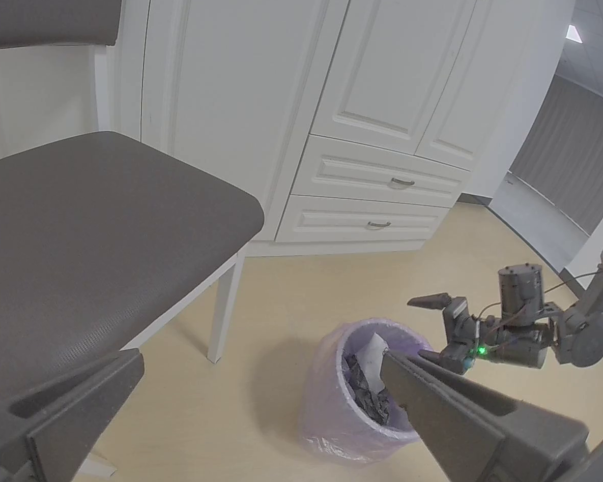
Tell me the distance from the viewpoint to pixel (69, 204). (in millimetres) That's 213 mm.
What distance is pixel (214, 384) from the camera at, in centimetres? About 53.1 cm from the camera.
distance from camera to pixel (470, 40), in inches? Somewhere near 23.7 in.
